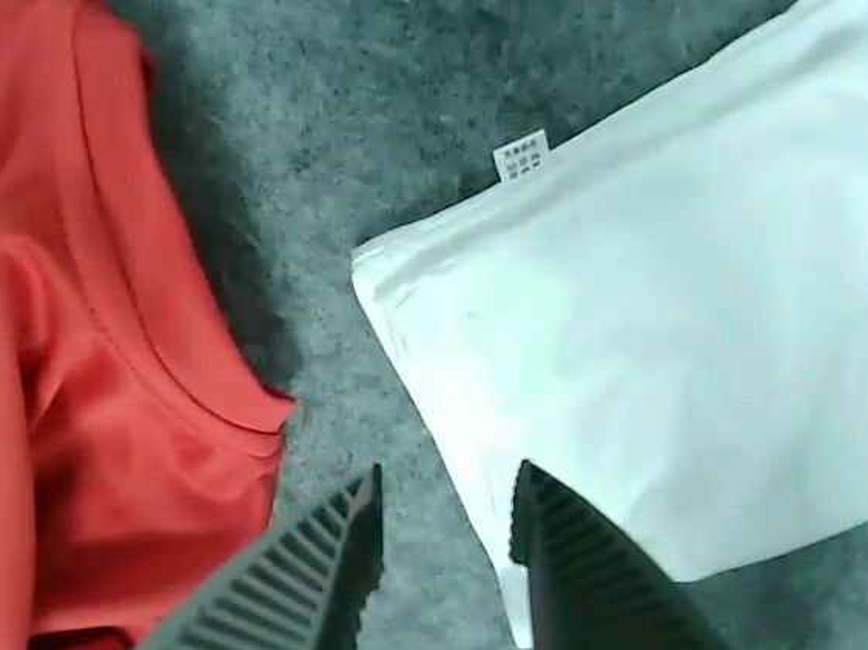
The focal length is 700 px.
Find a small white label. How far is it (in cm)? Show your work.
Pixel: (523, 154)
Edge pixels: (496, 167), (547, 145)
Apparent size = √((547 - 496)² + (167 - 145)²) = 56 px
Actual size ≈ 1.3 cm
Distance = focal length × actual size / apparent size = 700 × 1.3 / 56 = 16.2 cm
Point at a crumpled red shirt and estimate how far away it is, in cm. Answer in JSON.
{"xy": [77, 387], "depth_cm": 15.0}
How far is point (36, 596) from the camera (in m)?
0.17
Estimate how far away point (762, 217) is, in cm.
17.6
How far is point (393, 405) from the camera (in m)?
0.20
